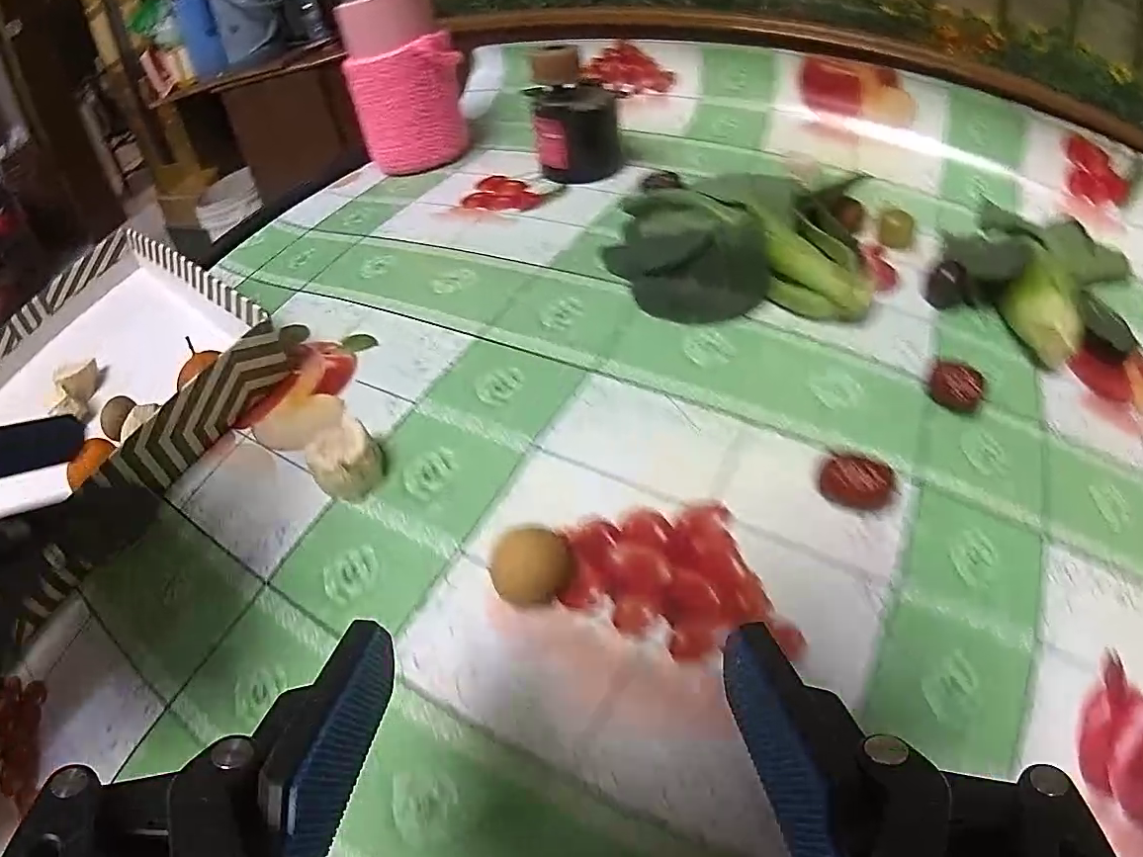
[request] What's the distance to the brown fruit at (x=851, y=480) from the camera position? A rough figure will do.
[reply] ~182 mm
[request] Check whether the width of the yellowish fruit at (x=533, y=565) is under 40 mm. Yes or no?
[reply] yes
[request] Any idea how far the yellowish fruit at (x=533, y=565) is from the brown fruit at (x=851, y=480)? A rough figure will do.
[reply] ~106 mm
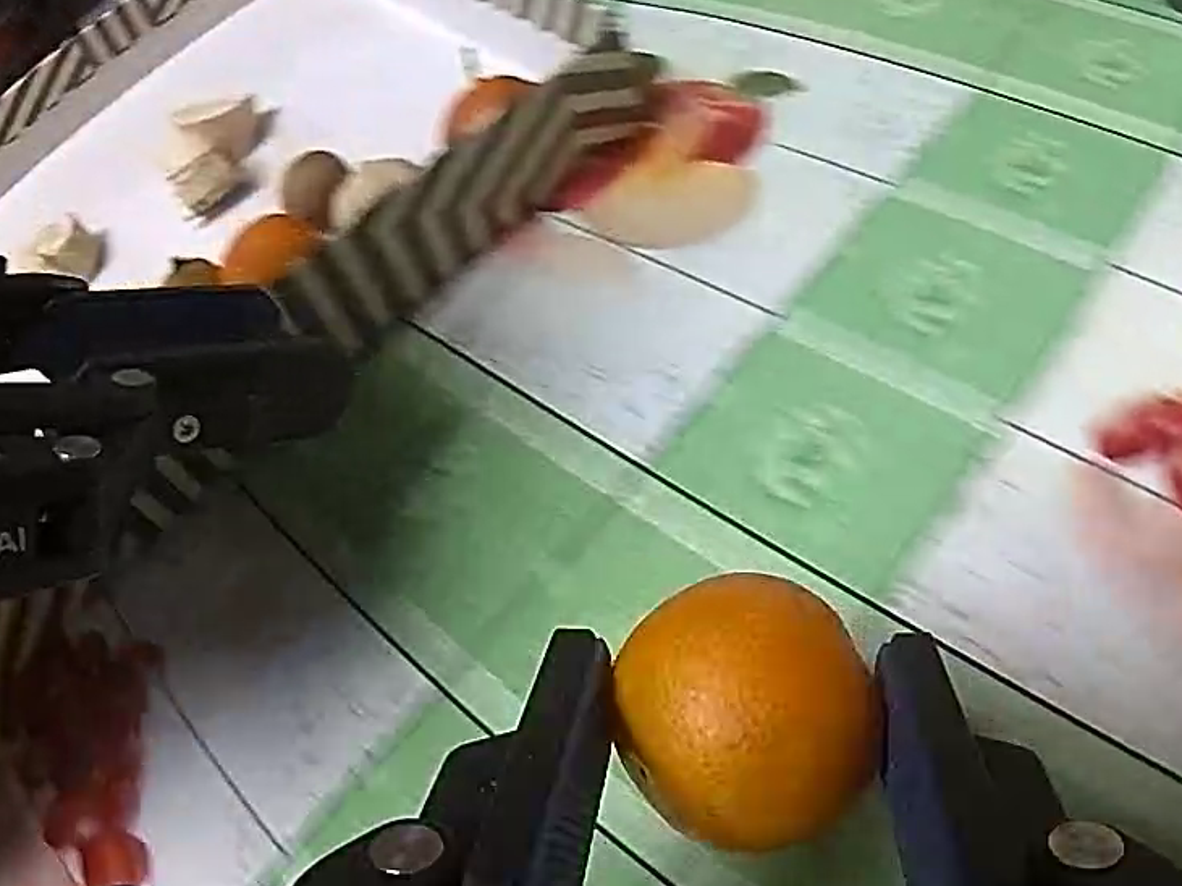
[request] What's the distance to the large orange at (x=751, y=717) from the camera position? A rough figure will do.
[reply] ~104 mm
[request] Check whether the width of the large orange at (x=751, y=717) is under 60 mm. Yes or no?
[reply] yes
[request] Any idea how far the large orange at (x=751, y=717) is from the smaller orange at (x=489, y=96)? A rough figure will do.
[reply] ~193 mm
